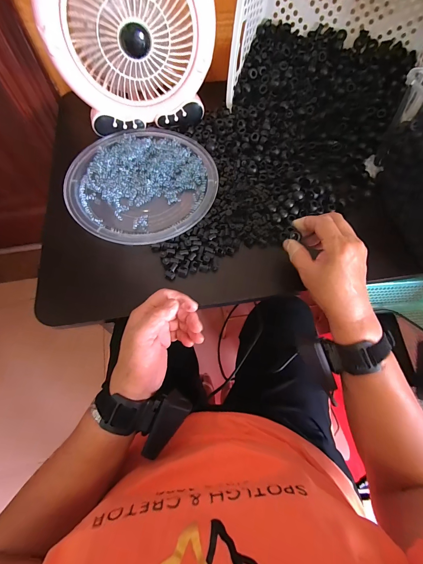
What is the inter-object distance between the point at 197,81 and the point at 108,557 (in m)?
0.596

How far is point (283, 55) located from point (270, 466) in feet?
2.050

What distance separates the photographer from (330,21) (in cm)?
45.3

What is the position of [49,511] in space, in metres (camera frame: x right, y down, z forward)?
(-0.157, 0.221, 0.266)

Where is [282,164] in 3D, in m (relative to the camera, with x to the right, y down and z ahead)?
(0.121, -0.200, 0.454)

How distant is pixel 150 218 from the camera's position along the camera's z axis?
413mm

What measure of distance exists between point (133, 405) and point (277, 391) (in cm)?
28.4

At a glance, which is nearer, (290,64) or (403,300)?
(290,64)

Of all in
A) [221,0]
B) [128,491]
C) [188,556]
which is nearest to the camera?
[188,556]

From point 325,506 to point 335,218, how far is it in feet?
0.911

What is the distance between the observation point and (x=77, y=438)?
289mm

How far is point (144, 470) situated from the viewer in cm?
27.9

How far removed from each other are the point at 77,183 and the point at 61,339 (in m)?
0.988

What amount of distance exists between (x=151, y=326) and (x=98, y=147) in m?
0.357

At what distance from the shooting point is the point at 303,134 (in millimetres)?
476

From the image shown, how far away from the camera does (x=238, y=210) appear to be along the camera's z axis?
0.413 metres

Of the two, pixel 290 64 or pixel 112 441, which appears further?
pixel 290 64

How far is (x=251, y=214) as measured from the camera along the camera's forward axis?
414 mm

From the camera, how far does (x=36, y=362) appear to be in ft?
3.763

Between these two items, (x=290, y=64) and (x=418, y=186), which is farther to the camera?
(x=290, y=64)

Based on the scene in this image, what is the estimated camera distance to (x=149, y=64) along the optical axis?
1.346ft

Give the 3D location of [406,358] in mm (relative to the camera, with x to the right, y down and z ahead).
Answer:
(442, 171, 617)

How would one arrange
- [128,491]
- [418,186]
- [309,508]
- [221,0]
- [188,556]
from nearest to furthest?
[188,556]
[309,508]
[128,491]
[418,186]
[221,0]
